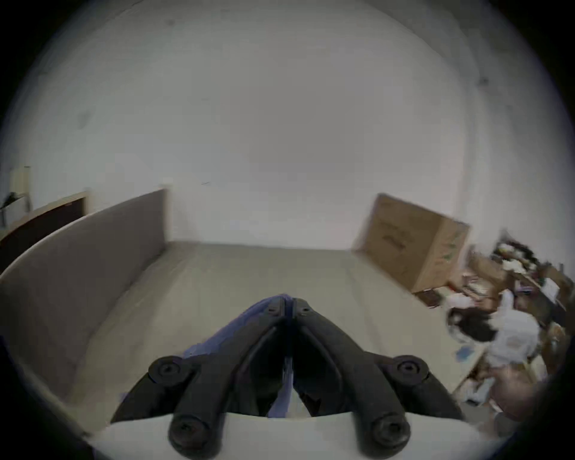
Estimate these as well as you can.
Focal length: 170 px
range to the surface at (x=284, y=132) (cm): 94.1
depth at the surface at (x=371, y=288) (cm): 85.0
relative depth the surface at (x=414, y=184) wrt the surface at (x=241, y=128) (cm): 32.0
camera-to-surface at (x=353, y=133) distance (cm): 100.6
camera-to-surface at (x=426, y=228) distance (cm): 77.0
measured depth of the surface at (x=178, y=182) (cm): 91.9
